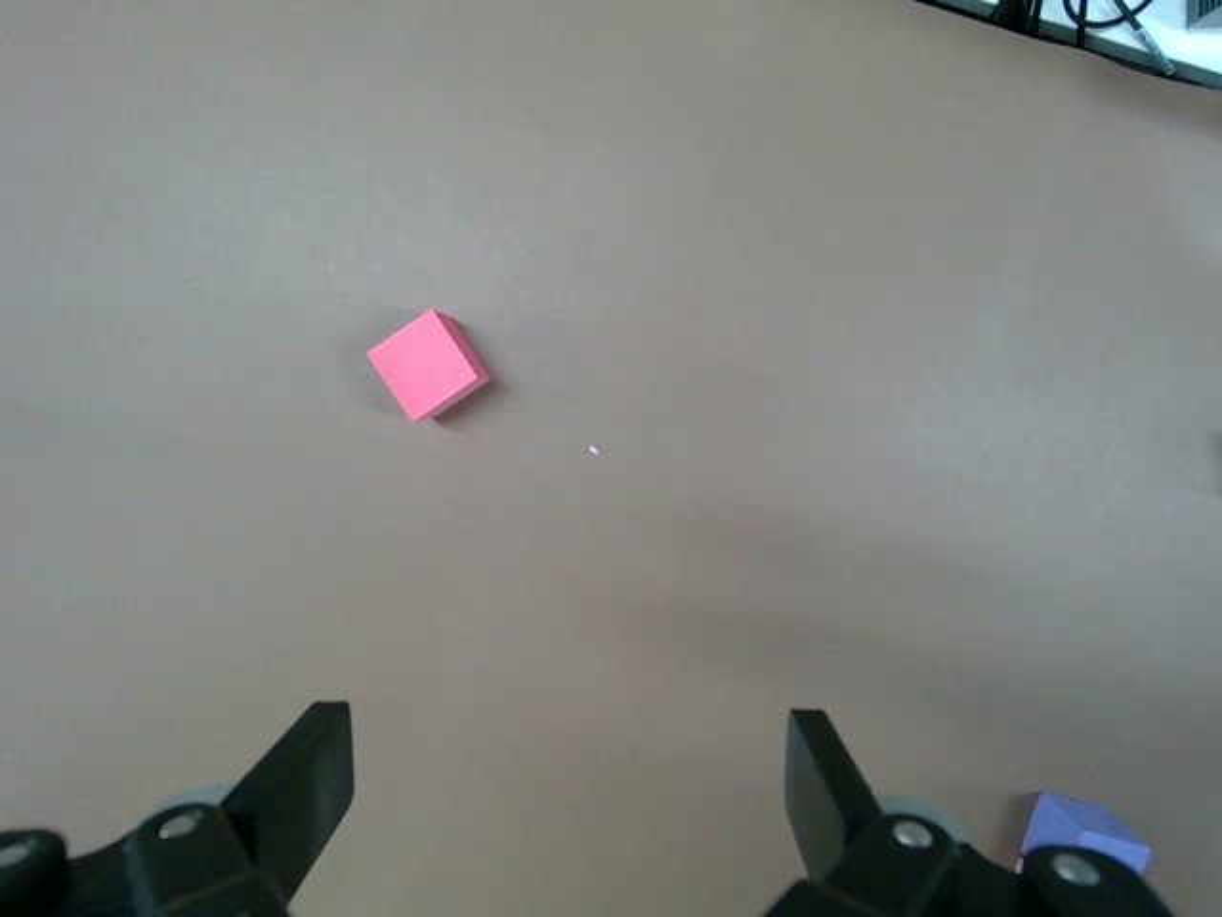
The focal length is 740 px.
Input: If the purple block @ (x=1062, y=820) should be pushed away from the pink block @ (x=426, y=362), do the fingers go on its right or left side in the camera image?
A) left B) right
Output: A
Input: After a 180-degree roll of the camera about its lens axis, is the pink block @ (x=426, y=362) pictured to the left or right of the purple block @ (x=1062, y=820)?
A) right B) left
Output: A
